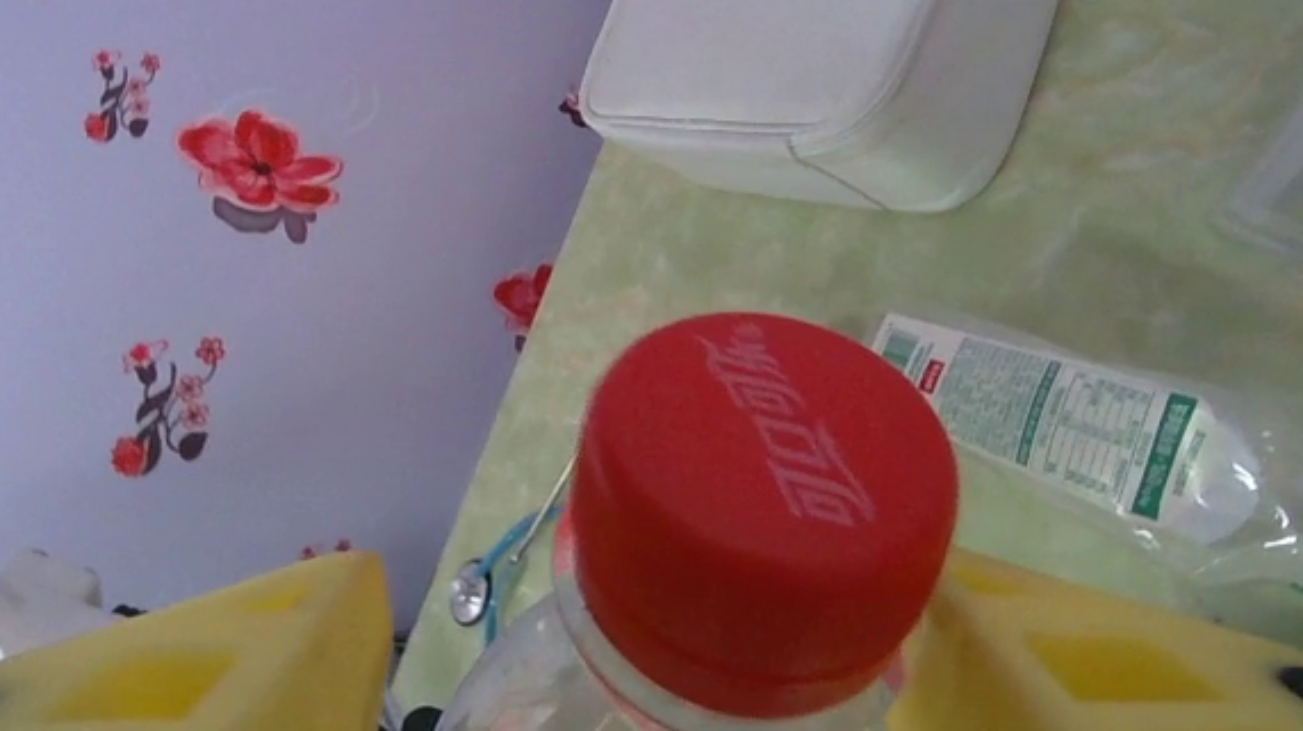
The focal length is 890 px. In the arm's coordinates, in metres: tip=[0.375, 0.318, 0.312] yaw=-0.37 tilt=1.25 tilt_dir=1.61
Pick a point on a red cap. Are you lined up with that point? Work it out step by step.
Red cap: pixel (764, 499)
Spot straight below the gripper: below the image
Error right in the image: about 0.030 m
Error up in the image: about -0.001 m
Image right, in the arm's axes = (cos(yaw), sin(yaw)) = (cos(-0.37), sin(-0.37)) = (0.932, -0.362)
Image up, in the arm's axes = (-sin(yaw), cos(yaw)) = (0.362, 0.932)
Move = error right * image right + error up * image up = 0.030 * (0.932, -0.362) + (-0.001) * (0.362, 0.932) = (0.028, -0.012) m
Target = tip + move = (0.375, 0.318) + (0.028, -0.012) = (0.403, 0.306) m
Length of the move = sqrt(0.028^2 + (-0.012)^2) = 0.030 m
Lined up (within 0.02 m)? 0.030 >= 0.02, so no
